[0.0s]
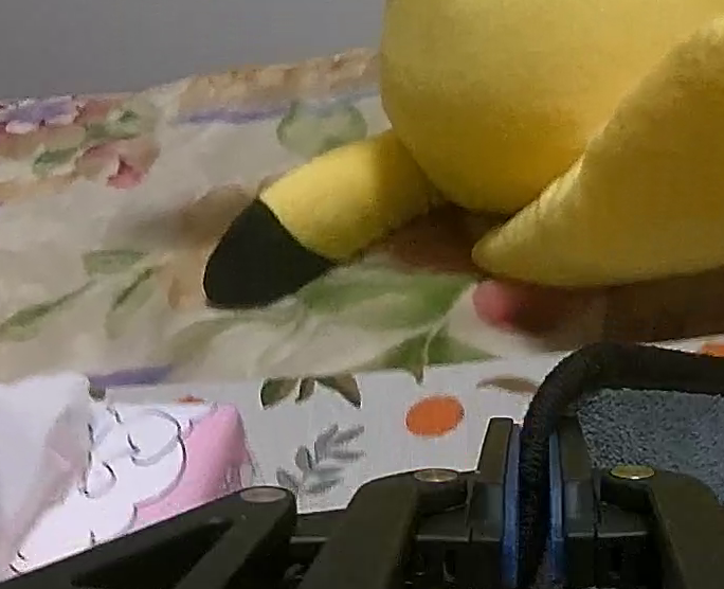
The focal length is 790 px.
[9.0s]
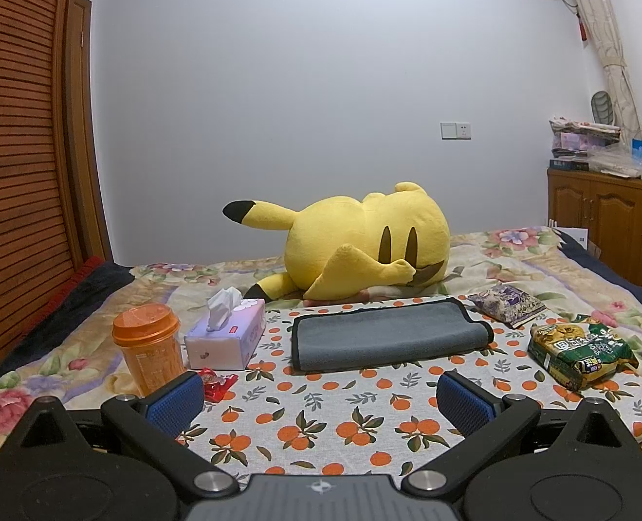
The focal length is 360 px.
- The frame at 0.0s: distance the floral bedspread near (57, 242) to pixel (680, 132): 39.8 centimeters
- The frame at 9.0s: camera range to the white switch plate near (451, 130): 175.9 centimeters
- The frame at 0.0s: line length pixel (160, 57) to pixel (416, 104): 127.3 centimeters
